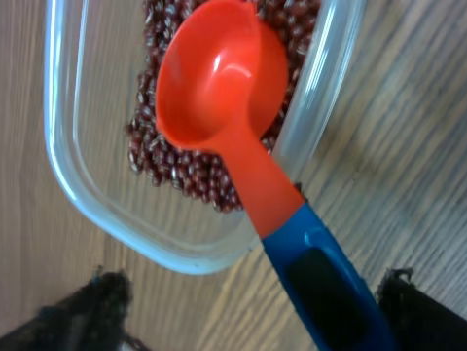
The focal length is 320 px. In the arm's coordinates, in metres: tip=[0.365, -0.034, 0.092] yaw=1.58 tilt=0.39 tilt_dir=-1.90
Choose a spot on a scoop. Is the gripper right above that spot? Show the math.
Scoop: at (221, 89)
Going straight down, the gripper lands at: (319, 185)
Gap right in the image ~ -0.043 m
Gap up in the image ~ 0.054 m
Image right, in the arm's axes = (cos(yaw), sin(yaw)) = (cos(1.58), sin(1.58)) = (-0.009, 1.000)
Image up, in the arm's axes = (-sin(yaw), cos(yaw)) = (-1.000, -0.009)
Move = gap right * image right + gap up * image up = -0.043 * (-0.009, 1.000) + 0.054 * (-1.000, -0.009) = (-0.054, -0.043) m
Target = tip + move = (0.365, -0.034) + (-0.054, -0.043) = (0.311, -0.077) m
Length of the move = sqrt((-0.054)**2 + (-0.043)**2) = 0.069 m
Lined up (within 0.02 m)? 0.069 >= 0.02, so no
